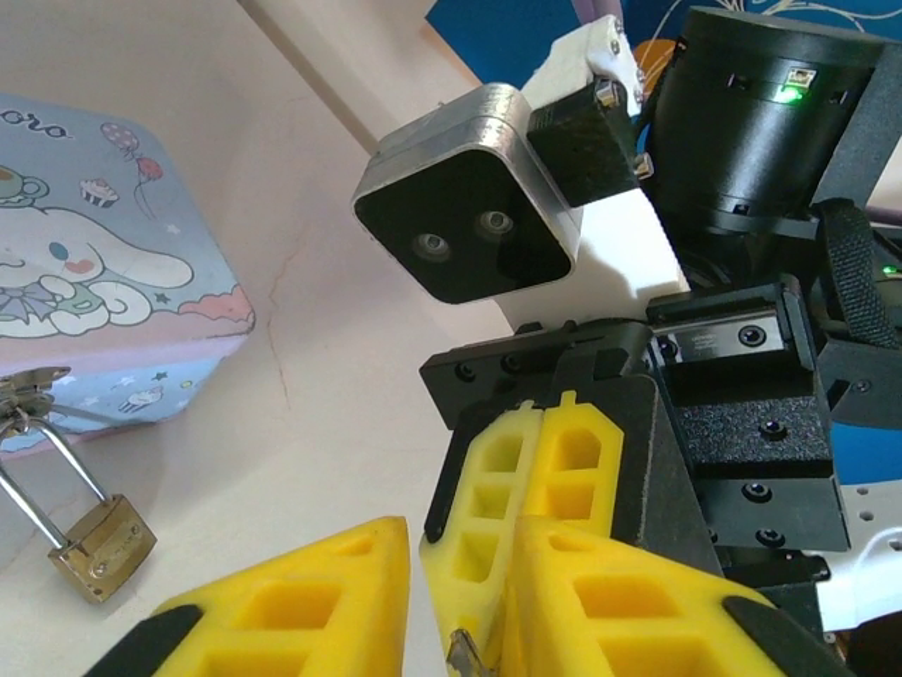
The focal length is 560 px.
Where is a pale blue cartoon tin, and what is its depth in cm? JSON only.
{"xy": [99, 302], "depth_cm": 19.7}
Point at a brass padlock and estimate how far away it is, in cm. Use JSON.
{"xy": [103, 545], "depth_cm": 20.2}
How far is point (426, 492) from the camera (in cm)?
35.8
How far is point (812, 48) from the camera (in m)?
0.15
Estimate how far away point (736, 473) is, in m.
0.14
